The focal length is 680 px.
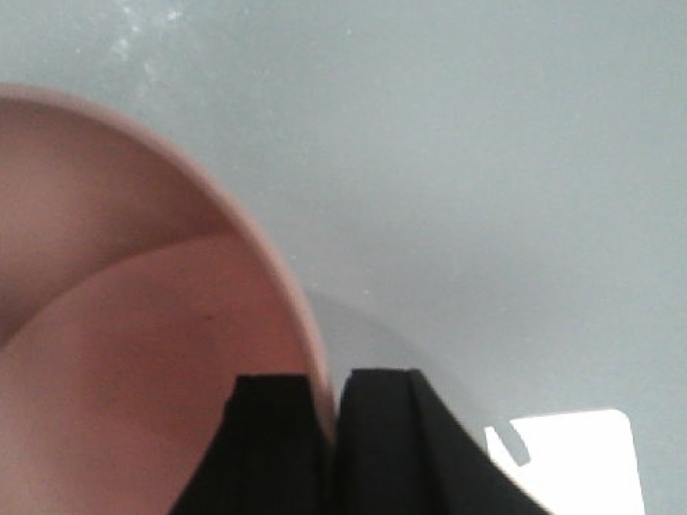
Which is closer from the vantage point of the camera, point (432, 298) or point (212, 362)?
point (212, 362)

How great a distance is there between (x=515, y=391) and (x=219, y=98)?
128mm

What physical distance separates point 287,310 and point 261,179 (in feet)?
0.16

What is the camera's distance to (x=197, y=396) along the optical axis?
172 millimetres

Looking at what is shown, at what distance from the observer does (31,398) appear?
175 mm

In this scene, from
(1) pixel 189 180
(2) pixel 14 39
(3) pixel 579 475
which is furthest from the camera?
(2) pixel 14 39

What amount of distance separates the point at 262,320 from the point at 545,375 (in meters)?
0.09

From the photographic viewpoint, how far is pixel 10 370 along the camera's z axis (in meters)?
0.17

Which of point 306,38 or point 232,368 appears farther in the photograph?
point 306,38

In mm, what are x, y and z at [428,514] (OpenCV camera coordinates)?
(10, 31, 85)

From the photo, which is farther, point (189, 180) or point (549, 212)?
point (549, 212)

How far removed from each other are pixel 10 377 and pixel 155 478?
0.05m

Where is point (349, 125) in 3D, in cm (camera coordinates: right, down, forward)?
(0.2, -4.1, 21.1)

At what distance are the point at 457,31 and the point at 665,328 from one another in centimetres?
10.6

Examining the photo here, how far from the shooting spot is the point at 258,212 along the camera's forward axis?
212 millimetres

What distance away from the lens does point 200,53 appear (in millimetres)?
217

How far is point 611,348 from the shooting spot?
202 millimetres

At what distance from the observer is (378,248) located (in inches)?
8.24

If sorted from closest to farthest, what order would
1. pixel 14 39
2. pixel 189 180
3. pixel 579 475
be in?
pixel 189 180
pixel 579 475
pixel 14 39

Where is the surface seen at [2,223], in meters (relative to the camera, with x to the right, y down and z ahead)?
(-0.079, -0.008, 0.156)

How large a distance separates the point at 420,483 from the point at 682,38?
0.17 meters

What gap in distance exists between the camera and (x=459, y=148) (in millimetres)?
208

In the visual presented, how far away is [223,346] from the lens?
0.17 metres
